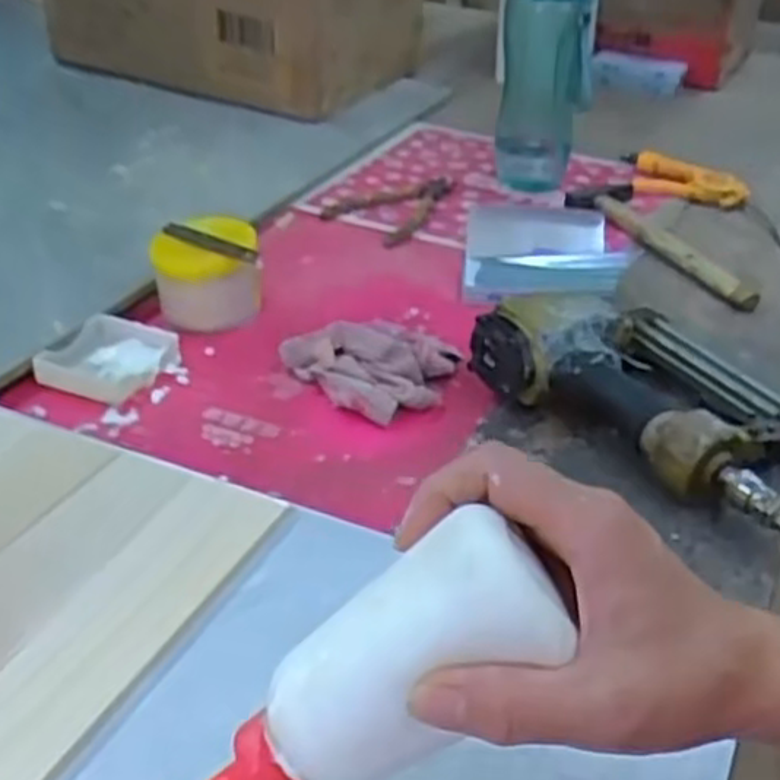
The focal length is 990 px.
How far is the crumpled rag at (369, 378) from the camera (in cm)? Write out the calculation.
Endpoints: (286, 339), (432, 407)
True size ≈ 11.2 cm
Size in the image = √((432 − 286)² + (407 − 339)²) = 161 px
Depth = focal length × true size / size in the image = 990 × 11.2 / 161 = 68.9 cm
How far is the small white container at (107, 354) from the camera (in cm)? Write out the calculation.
Endpoints: (34, 378), (178, 338)
True size ≈ 10.8 cm
Size in the image = √((178 − 34)² + (378 − 338)²) = 149 px
Depth = focal length × true size / size in the image = 990 × 10.8 / 149 = 71.8 cm
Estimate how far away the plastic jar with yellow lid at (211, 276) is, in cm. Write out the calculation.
Endpoints: (205, 215), (205, 332)
True size ≈ 9.0 cm
Size in the image = 332 − 215 = 117 px
Depth = focal length × true size / size in the image = 990 × 9.0 / 117 = 76.2 cm
